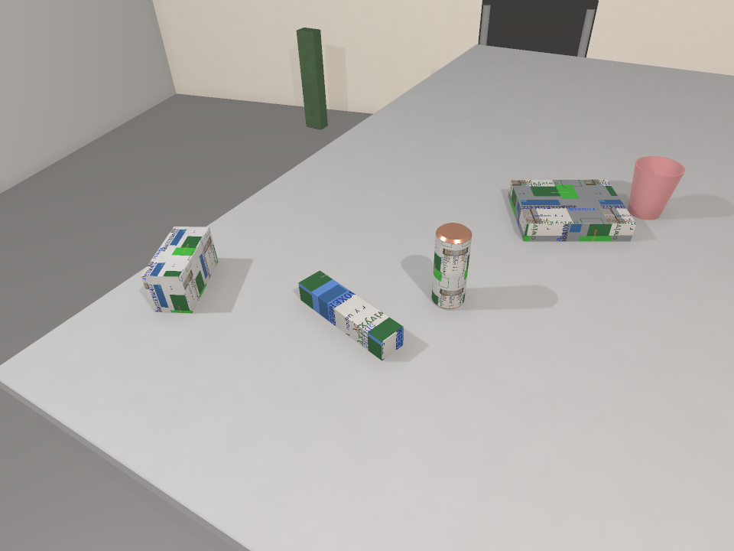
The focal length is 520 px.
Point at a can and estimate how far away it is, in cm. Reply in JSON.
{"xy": [450, 265], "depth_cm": 77.4}
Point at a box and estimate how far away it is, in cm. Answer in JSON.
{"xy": [569, 211], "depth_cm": 97.6}
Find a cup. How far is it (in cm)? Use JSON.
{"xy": [653, 187], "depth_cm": 96.8}
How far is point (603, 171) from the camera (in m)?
1.179
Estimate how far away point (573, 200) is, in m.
1.006
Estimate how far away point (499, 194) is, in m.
1.111
